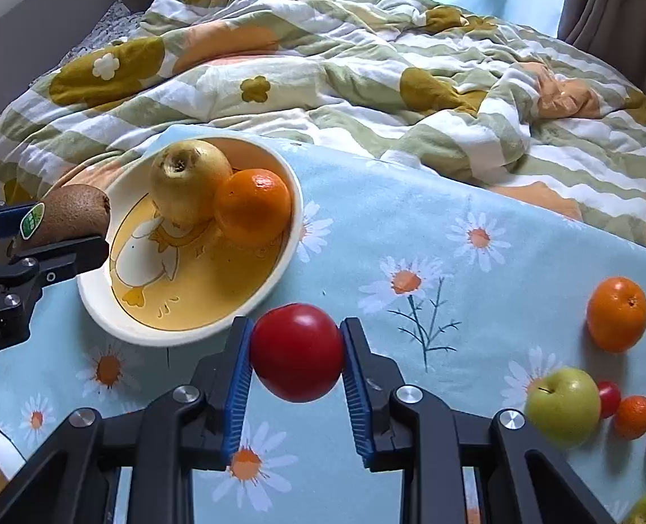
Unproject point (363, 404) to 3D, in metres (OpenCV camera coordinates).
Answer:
(0.010, 0.034, 0.079)

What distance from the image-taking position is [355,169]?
0.31m

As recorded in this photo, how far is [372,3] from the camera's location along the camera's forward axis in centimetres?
84.2

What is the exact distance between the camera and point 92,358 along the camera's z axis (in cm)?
23.3

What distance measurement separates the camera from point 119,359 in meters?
0.23

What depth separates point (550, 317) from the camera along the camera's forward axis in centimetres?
22.4

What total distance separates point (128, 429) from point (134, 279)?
22.7cm

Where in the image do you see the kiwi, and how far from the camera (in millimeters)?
(70, 215), 137 millimeters

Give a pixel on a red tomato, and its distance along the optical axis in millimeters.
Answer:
[296,352], 102 millimeters

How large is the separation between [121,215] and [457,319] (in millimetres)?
304

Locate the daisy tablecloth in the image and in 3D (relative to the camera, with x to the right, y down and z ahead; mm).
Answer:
[463,297], at (103, 27, 240)

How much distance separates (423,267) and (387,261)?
0.03 meters

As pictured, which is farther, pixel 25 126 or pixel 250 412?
pixel 25 126

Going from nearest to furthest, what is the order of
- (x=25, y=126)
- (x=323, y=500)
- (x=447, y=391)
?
(x=323, y=500), (x=447, y=391), (x=25, y=126)

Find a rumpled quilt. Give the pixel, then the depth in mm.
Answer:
[350,65], 640 mm

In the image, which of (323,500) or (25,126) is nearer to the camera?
(323,500)

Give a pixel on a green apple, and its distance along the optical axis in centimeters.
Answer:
[563, 407], 15.3 centimeters

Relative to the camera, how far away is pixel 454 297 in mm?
241

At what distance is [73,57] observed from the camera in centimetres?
78.6

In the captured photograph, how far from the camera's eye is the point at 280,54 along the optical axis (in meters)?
0.72

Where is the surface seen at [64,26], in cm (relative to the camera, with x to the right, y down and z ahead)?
(-92.2, -85.0, 76.8)

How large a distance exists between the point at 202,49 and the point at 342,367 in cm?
84.2

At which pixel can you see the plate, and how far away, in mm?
(180, 336), 204 mm
